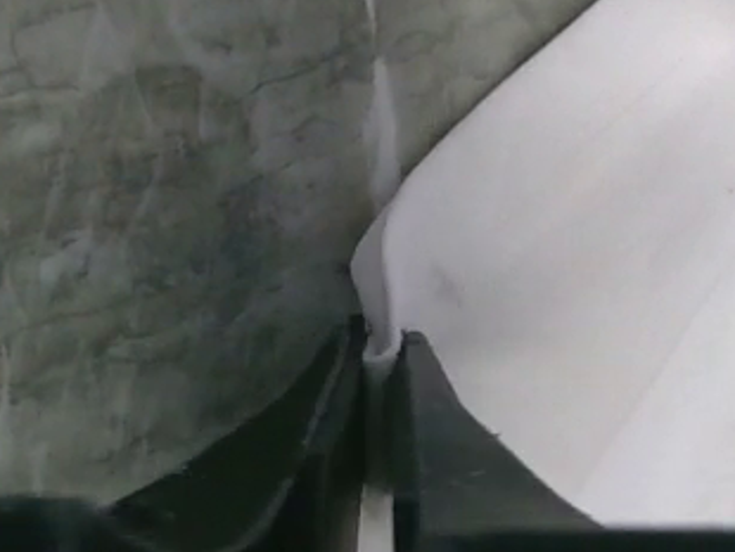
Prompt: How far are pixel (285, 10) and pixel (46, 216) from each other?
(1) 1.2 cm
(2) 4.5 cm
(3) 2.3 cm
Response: (2)

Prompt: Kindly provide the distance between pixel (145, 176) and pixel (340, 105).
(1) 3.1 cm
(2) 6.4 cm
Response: (1)

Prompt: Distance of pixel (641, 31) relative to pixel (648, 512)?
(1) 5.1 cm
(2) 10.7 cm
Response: (2)

